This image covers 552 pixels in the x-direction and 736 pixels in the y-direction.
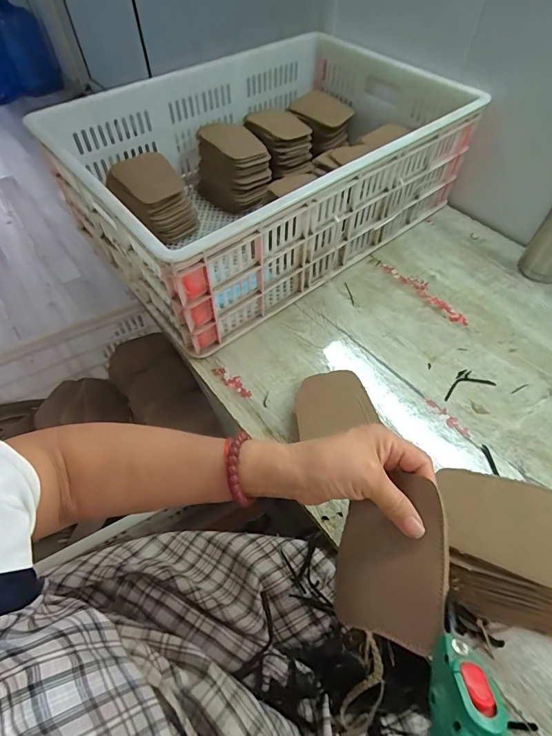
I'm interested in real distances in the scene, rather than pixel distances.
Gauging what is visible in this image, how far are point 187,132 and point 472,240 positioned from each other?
0.601 m

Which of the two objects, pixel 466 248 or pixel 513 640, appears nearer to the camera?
pixel 513 640

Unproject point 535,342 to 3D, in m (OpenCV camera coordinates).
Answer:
(0.387, -0.039, 0.581)

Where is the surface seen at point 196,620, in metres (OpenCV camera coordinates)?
(-0.075, 0.240, 0.370)

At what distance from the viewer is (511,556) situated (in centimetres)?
33.4

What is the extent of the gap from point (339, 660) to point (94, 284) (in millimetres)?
1556

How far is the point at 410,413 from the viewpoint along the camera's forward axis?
1.666 ft

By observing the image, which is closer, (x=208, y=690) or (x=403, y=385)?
(x=208, y=690)

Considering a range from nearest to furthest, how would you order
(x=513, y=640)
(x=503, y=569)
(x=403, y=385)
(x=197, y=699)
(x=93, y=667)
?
(x=93, y=667)
(x=197, y=699)
(x=503, y=569)
(x=513, y=640)
(x=403, y=385)

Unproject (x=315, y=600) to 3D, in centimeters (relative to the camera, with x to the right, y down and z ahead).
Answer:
(4.0, 23.6, 39.5)

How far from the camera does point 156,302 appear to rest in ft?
1.923

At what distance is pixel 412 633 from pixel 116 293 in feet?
5.178

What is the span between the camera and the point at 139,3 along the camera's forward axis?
1797 millimetres

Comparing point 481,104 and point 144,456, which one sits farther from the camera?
point 481,104

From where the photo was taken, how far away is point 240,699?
31.1 cm

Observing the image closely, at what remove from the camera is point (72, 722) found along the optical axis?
0.602 feet

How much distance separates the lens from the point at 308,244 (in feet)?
1.859

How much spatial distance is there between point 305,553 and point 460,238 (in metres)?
0.623

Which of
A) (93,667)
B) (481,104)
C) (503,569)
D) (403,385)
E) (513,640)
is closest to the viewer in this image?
(93,667)

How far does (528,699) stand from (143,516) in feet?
1.591

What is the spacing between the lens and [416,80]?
0.679 m

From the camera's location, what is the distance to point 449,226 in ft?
2.466

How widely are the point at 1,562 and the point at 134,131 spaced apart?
0.757 metres
